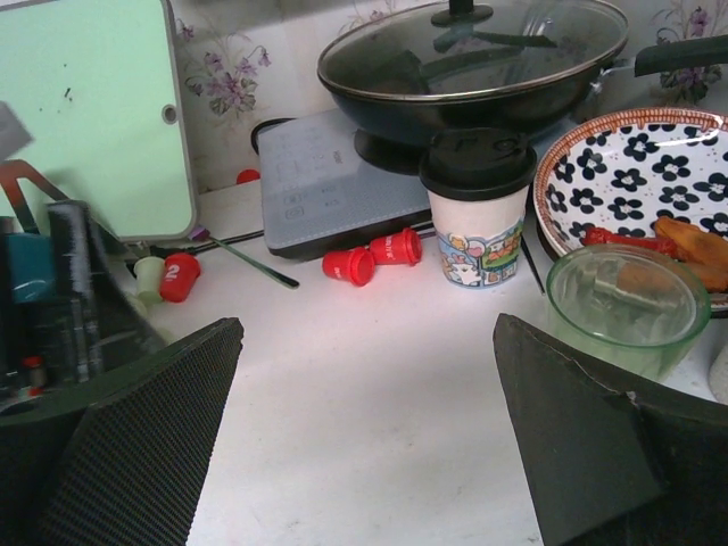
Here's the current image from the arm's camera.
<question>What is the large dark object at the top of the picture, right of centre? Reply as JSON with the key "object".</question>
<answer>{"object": "pan with a glass lid"}</answer>
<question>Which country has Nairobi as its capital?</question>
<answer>Nairobi is the capital of Kenya.</answer>
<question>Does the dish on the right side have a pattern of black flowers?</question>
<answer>Yes, it has black flowers on a white background.</answer>
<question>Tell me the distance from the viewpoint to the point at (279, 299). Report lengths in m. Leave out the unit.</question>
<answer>0.429</answer>
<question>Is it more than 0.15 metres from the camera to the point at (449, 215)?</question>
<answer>yep</answer>
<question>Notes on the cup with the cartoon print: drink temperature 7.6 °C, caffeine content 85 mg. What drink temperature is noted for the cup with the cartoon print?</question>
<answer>7.6 °C</answer>
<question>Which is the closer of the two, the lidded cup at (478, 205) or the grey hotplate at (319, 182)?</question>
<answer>lidded cup</answer>
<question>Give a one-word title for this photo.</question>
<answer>Countertop</answer>
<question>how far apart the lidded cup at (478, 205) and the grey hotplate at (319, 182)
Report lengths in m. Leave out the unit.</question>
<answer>0.212</answer>
